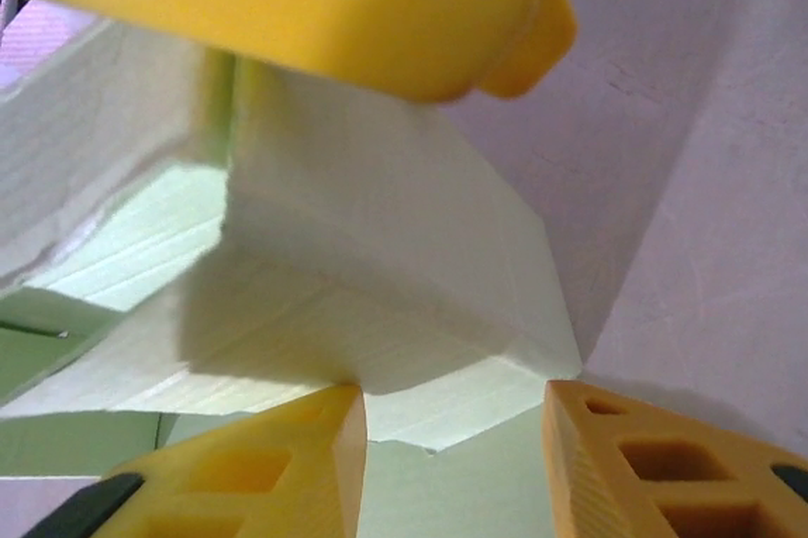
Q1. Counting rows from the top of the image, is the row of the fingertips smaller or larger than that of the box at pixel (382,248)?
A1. Larger

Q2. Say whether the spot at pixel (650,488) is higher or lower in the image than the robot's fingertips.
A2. Lower

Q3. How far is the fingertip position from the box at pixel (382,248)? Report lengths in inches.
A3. Around 1.6 inches

